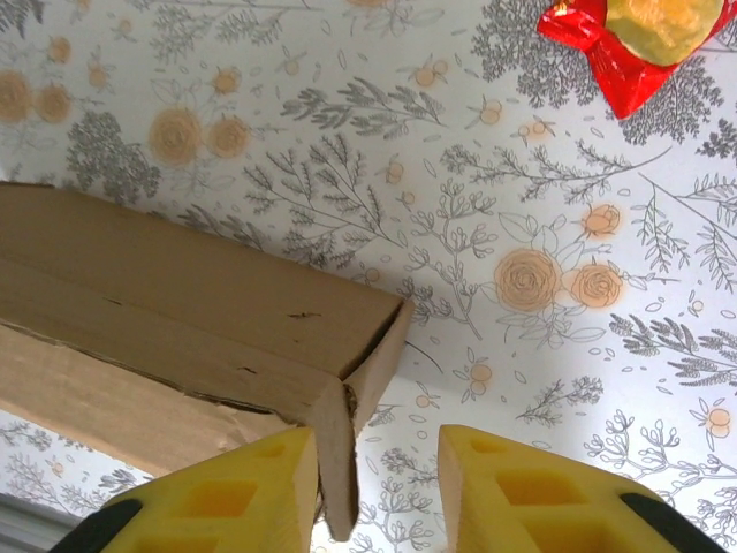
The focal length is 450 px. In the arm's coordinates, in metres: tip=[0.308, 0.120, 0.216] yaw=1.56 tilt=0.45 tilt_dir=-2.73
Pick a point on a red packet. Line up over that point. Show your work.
Red packet: pixel (628, 80)
Spot straight below the gripper: (435, 322)
Gap right in the picture ≈ 0.110 m
Gap up in the picture ≈ 0.137 m
Picture right, in the arm's axes = (cos(yaw), sin(yaw)) = (cos(1.56), sin(1.56)) = (0.011, 1.000)
Picture up, in the arm's axes = (-sin(yaw), cos(yaw)) = (-1.000, 0.011)
Move = gap right × picture right + gap up × picture up = 0.110 × (0.011, 1.000) + 0.137 × (-1.000, 0.011) = (-0.136, 0.112) m
Target = tip + move = (0.308, 0.120) + (-0.136, 0.112) = (0.172, 0.232) m
Length of the move = √((-0.136)² + 0.112²) = 0.176 m
Lined up before the move (within 0.02 m)? 0.176 ≥ 0.02, so no
